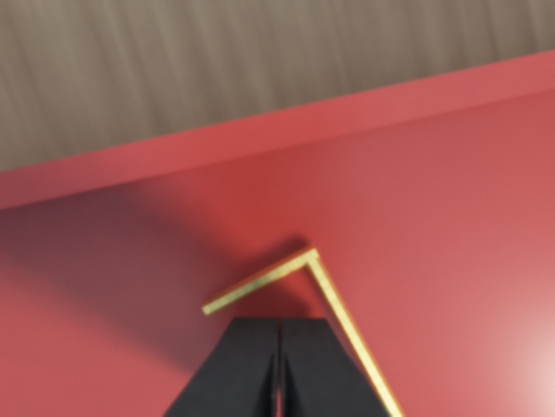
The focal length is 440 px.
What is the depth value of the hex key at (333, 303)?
3.7 in.
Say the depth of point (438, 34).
3.6 in.
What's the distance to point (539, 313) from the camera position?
3.8 in.
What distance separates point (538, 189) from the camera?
3.7 in.
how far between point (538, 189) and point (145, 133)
3.3 in.
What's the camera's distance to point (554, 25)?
3.6 in.
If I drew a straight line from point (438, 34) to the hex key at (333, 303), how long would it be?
2.4 in.
